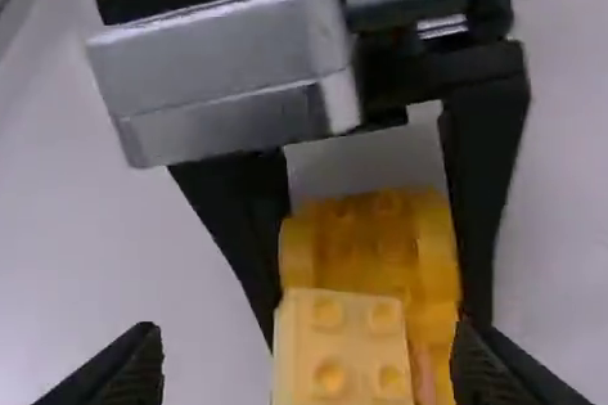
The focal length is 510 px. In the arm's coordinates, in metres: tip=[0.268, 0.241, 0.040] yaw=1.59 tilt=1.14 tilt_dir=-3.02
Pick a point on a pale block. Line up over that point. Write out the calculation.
Pale block: pixel (343, 376)
Spot straight below the gripper: (340, 393)
Error right in the image ~ 0.000 m
Error up in the image ~ 0.004 m
Image right, in the arm's axes = (cos(yaw), sin(yaw)) = (cos(1.59), sin(1.59)) = (-0.019, 1.000)
Image up, in the arm's axes = (-sin(yaw), cos(yaw)) = (-1.000, -0.019)
Move = error right * image right + error up * image up = 0.000 * (-0.019, 1.000) + 0.004 * (-1.000, -0.019) = (-0.004, 0.000) m
New position = tip + move = (0.268, 0.241) + (-0.004, 0.000) = (0.264, 0.241) m
Distance to move = sqrt((-0.004)**2 + 0.000**2) = 0.004 m
Lined up before moving (within 0.02 m)? 0.004 < 0.02, so yes
